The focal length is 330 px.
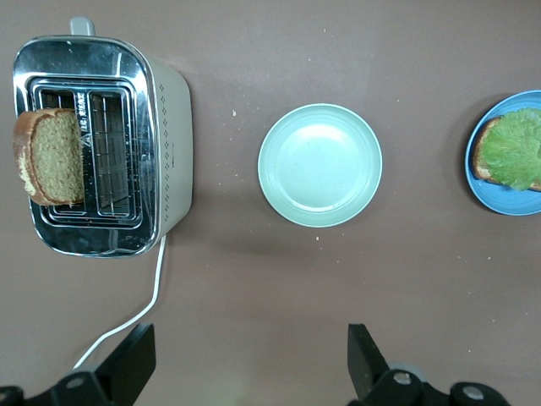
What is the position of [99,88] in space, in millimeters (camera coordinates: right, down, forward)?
(-187, -127, 349)

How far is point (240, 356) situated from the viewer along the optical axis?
635mm

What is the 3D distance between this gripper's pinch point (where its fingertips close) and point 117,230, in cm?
28.3

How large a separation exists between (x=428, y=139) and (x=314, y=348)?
432 mm

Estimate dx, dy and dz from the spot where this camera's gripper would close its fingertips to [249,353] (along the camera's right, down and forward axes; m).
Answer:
(-0.036, 0.222, 0.469)

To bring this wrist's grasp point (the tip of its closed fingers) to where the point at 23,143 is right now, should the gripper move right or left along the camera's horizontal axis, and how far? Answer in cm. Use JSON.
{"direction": "left", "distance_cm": 23.5}

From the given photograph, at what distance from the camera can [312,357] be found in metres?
0.635

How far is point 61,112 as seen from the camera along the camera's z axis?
0.355 meters

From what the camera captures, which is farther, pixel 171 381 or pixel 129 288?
pixel 171 381

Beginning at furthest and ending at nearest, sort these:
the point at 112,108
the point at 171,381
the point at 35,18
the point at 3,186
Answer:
the point at 171,381
the point at 3,186
the point at 35,18
the point at 112,108

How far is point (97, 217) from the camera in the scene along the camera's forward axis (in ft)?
1.252

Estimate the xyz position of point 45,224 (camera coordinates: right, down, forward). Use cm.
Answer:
(-26.9, 2.1, 38.3)

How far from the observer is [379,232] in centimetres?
57.5

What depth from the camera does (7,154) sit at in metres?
0.547

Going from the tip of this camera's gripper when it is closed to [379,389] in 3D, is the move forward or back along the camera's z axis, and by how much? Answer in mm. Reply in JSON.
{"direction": "back", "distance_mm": 65}

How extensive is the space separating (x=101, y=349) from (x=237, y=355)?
0.874 ft

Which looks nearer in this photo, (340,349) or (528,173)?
(528,173)

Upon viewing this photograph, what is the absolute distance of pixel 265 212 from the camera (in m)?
0.568

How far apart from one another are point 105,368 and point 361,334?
0.322 feet

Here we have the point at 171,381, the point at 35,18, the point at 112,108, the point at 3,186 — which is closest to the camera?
the point at 112,108

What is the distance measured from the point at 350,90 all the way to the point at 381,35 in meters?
0.094

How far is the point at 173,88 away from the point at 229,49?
0.448 ft

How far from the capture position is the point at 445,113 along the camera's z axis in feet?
1.732

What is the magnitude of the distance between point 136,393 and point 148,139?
289 mm

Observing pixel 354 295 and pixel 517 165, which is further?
pixel 354 295

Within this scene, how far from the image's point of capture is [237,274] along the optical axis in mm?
595

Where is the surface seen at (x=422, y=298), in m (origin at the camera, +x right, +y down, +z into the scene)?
(0.276, 0.170, 0.604)
